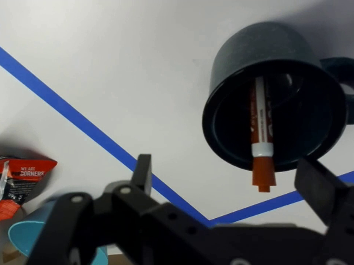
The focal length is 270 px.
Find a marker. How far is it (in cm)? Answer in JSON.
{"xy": [261, 137], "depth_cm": 22.5}
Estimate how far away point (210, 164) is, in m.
0.372
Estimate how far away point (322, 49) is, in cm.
25.4
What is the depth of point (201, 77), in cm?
29.2
